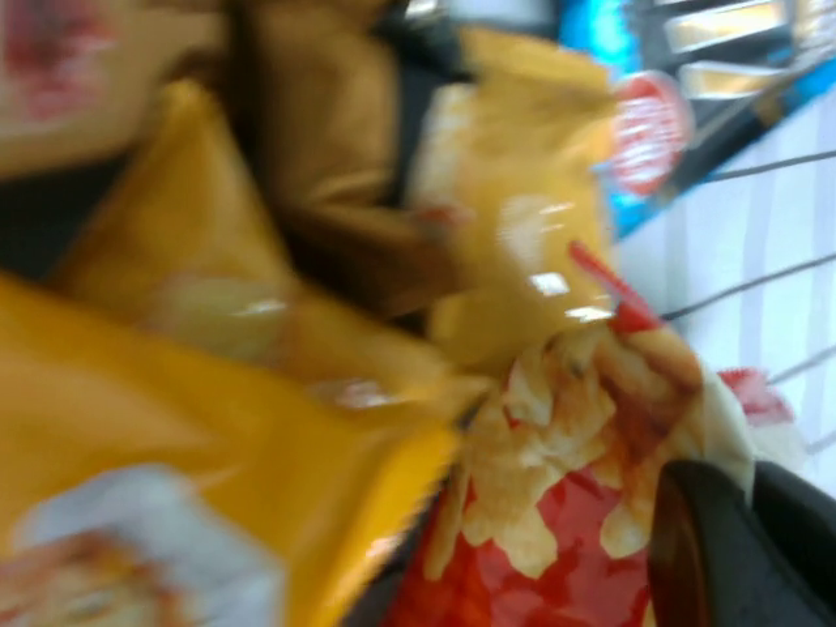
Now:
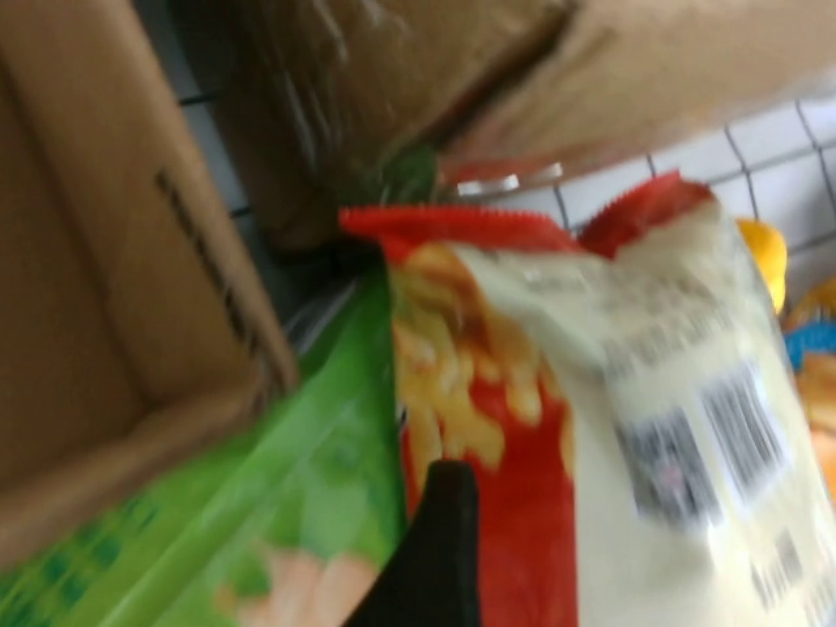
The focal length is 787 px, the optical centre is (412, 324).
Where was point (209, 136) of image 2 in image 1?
out of view
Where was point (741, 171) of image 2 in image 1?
out of view
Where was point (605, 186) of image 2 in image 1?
out of view
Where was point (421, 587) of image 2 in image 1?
on the gripper
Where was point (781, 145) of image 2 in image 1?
out of view
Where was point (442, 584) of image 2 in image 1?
on the gripper
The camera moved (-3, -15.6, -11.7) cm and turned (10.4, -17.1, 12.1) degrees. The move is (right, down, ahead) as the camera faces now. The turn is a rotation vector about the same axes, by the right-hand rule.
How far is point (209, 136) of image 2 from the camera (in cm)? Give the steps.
In image 1: out of view, so can't triangulate
Depth ≈ 27.8 cm
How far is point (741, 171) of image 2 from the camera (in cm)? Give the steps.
In image 1: out of view, so can't triangulate
Depth ≈ 38.4 cm
